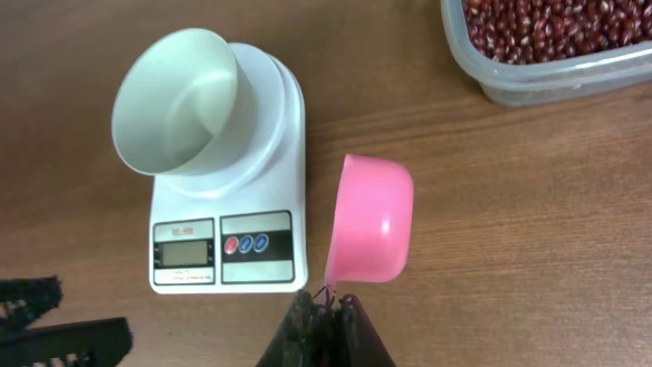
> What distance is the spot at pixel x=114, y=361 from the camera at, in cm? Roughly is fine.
Approx. 15cm.
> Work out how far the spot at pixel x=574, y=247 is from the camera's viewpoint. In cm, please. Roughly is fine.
Approx. 23cm.
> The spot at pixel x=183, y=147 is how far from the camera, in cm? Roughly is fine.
Approx. 32cm.
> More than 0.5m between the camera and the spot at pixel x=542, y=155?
Nope.
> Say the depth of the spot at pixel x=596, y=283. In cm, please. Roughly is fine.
Approx. 22cm.
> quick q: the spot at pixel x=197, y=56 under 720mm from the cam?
Yep.
